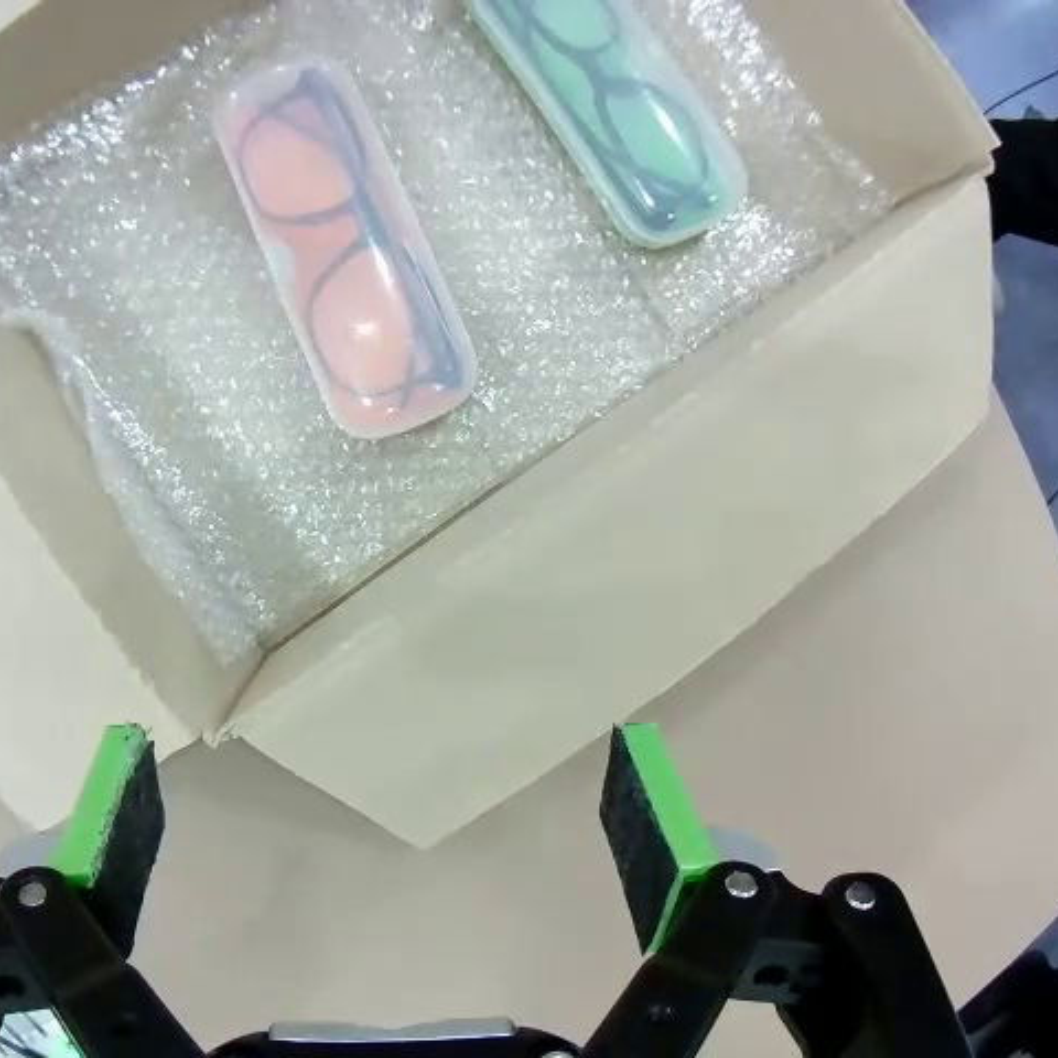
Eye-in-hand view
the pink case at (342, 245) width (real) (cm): 6.5
